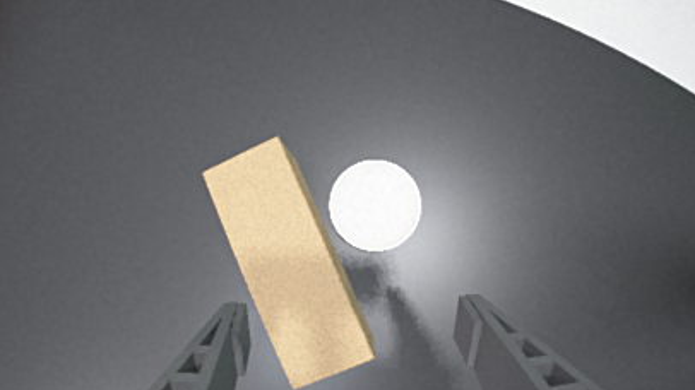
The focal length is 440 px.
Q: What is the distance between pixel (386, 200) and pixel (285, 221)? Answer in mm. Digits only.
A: 78
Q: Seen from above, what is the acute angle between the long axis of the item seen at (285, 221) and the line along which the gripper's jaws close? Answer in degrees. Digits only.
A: 68
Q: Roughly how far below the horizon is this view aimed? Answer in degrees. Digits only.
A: 81
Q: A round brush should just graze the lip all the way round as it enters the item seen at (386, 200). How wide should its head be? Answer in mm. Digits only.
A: 52
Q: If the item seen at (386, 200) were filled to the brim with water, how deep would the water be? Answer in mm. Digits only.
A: 8
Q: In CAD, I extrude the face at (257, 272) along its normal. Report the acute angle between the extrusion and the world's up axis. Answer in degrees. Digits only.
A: 0
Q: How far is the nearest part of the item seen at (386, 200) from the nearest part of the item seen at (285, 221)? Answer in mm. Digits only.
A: 6
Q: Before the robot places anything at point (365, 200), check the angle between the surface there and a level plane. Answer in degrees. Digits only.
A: 0
